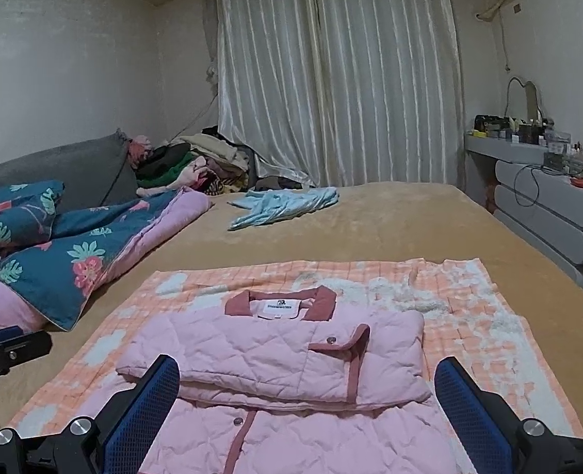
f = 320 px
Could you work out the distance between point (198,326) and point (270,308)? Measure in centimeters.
approximately 17cm

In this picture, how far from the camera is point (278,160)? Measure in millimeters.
approximately 2930mm

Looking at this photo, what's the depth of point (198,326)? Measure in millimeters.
approximately 555mm

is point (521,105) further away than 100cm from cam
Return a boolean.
true

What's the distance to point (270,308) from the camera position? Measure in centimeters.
approximately 67cm

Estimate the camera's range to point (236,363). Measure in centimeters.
approximately 44cm

